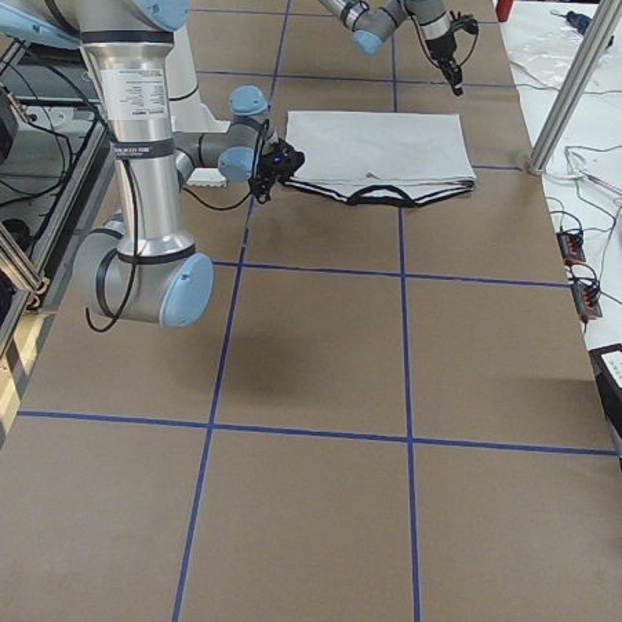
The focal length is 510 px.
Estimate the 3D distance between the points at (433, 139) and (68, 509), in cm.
129.8
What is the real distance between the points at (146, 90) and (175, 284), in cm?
26.6
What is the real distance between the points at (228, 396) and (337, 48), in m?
1.333
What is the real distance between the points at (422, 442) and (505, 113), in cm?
111.3
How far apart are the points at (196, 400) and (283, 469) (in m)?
0.232
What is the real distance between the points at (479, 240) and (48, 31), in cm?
103.1
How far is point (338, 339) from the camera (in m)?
1.133
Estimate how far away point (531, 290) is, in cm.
121.5
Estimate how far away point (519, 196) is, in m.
1.395
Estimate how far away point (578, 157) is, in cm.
163.1
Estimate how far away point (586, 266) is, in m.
1.375
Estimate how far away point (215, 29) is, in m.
1.873
